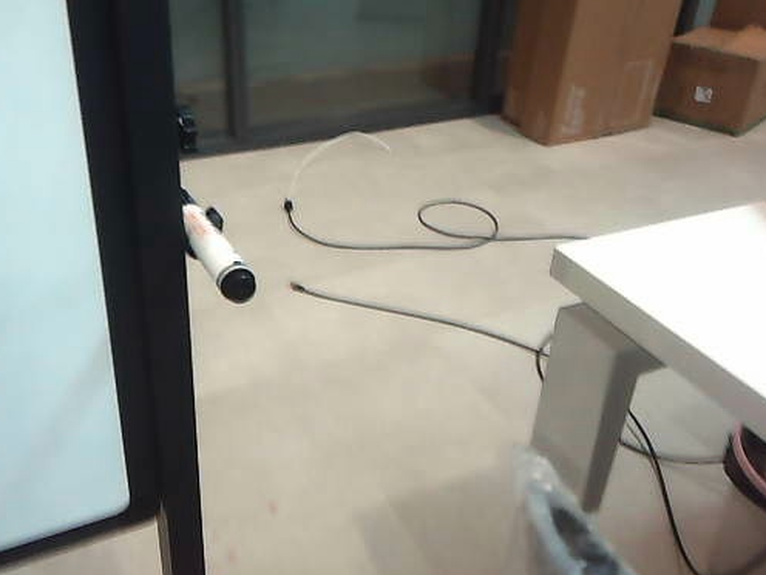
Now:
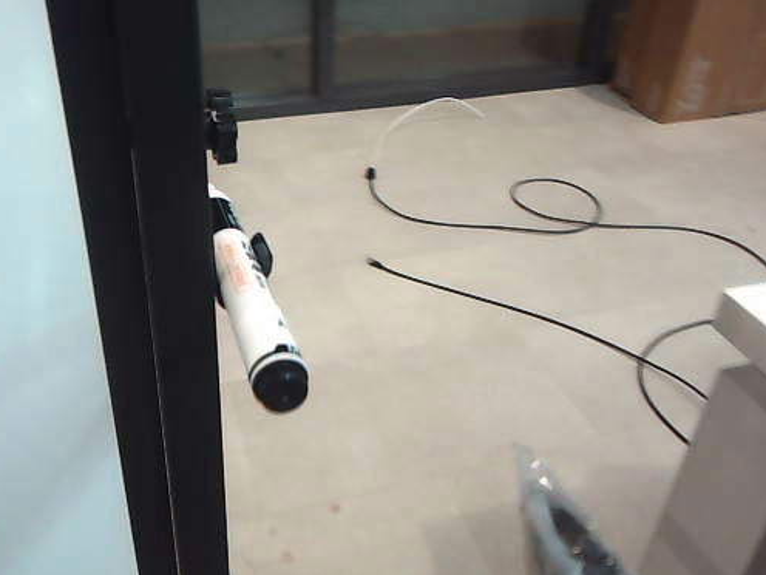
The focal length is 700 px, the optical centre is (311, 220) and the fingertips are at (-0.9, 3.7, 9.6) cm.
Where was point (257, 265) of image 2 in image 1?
[213, 225]
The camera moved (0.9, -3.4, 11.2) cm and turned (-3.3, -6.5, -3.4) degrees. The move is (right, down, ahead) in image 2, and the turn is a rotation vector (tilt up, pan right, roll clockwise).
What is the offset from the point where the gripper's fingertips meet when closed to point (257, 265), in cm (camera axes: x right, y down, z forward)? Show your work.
In image 1: (213, 225)
Lens distortion: small
Without the rotation = (213, 225) rotated by (3.3, 6.5, 3.4) degrees = (294, 181)
Disparity in y = 181 − 265 = -84 px
Pixels from centre = 181 − 220 = -39 px
Depth = (focal length × move down − pixels from centre × move ahead) / disparity = (700 × (-3.4) − (-39) × 11.2) / (-84) = (-2380 − (-436.8)) / (-84) = -1943.2 / (-84) = 23.1 cm
Right of the camera = (x − centre x) × depth / focal length = (257 − 311) × 23.1 / 700 = -1.8 cm
Down from the camera = (y − centre y) × depth / focal length = (265 − 220) × 23.1 / 700 = 1.5 cm
From the fingertips = (right, down, depth) − fingertips = (-1.8, 1.5, 23.1) − (-0.9, 3.7, 9.6) = (-0.9, -2.2, 13.5) cm
Would closing now pinch that exact spot? no
